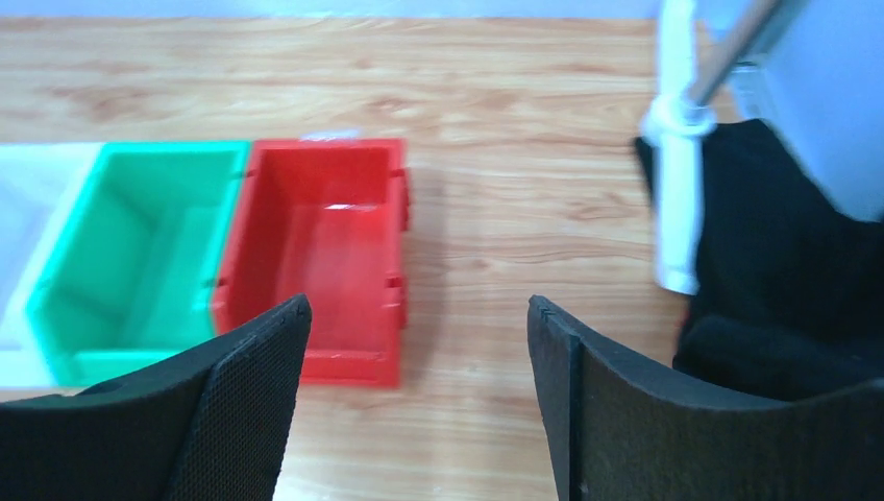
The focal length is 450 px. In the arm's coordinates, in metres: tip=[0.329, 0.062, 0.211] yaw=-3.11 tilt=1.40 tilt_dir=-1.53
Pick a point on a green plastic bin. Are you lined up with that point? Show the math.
Green plastic bin: at (121, 296)
Where the gripper would land if lowered vertically: (436, 417)
Error right in the picture ≈ -0.254 m
Error up in the picture ≈ 0.086 m
Picture right, in the arm's axes = (cos(yaw), sin(yaw)) = (cos(-3.11), sin(-3.11)) = (-1.000, -0.032)
Picture up, in the arm's axes = (-sin(yaw), cos(yaw)) = (0.032, -1.000)
Move = error right · picture right + error up · picture up = -0.254 · (-1.000, -0.032) + 0.086 · (0.032, -1.000) = (0.257, -0.078) m
Goal = tip + move = (0.329, 0.062) + (0.257, -0.078) = (0.586, -0.016) m
Length of the move = √(0.257² + (-0.078)²) = 0.269 m
Lined up (within 0.02 m)? 0.269 ≥ 0.02, so no
